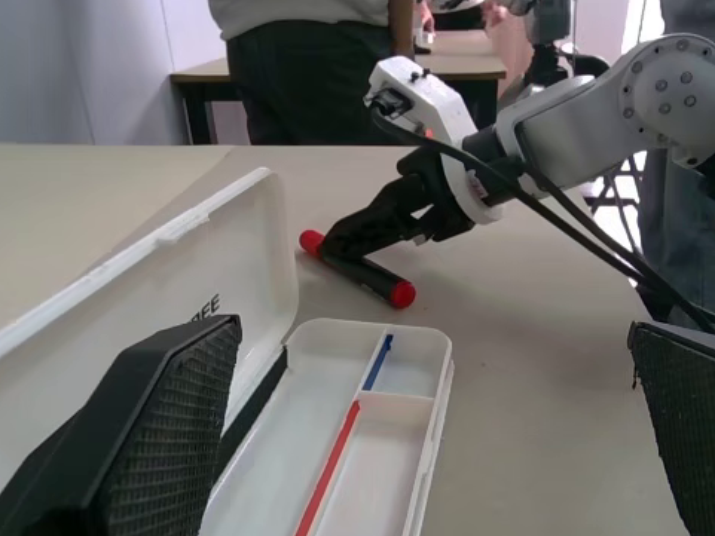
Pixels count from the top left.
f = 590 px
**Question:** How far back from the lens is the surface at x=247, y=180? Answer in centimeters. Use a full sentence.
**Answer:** Relative to the camera, the surface at x=247, y=180 sits at a depth of 27.2 cm.

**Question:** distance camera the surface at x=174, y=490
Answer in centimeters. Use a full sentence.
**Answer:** In this image, the depth of the surface at x=174, y=490 is roughly 7.2 cm.

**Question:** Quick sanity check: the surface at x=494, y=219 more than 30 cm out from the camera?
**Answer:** Yes

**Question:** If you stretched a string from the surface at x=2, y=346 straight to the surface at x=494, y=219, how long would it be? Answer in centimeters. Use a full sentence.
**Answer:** The distance separating the surface at x=2, y=346 and the surface at x=494, y=219 is roughly 29.3 cm.

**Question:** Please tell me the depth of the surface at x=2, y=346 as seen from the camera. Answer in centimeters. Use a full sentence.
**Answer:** The distance from the camera to the surface at x=2, y=346 is 14.2 cm.

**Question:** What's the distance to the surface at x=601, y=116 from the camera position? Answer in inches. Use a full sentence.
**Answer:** Relative to the camera, the surface at x=601, y=116 sits at a depth of 12.3 in.

